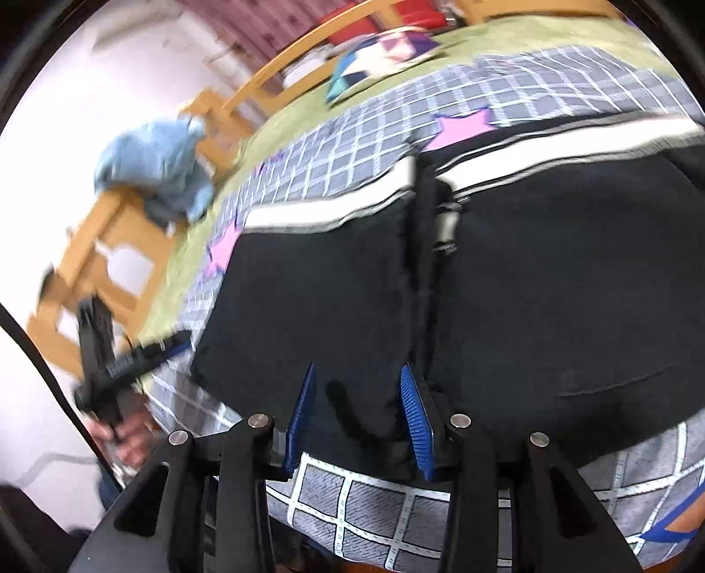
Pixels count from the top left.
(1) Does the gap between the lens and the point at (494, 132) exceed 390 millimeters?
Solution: no
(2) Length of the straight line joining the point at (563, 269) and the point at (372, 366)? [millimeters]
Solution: 143 millimeters
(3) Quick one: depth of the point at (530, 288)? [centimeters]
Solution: 14.5 centimeters
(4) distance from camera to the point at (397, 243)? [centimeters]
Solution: 20.4 centimeters
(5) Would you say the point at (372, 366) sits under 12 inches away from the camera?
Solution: yes
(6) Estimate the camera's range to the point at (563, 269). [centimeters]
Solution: 13.5 centimeters
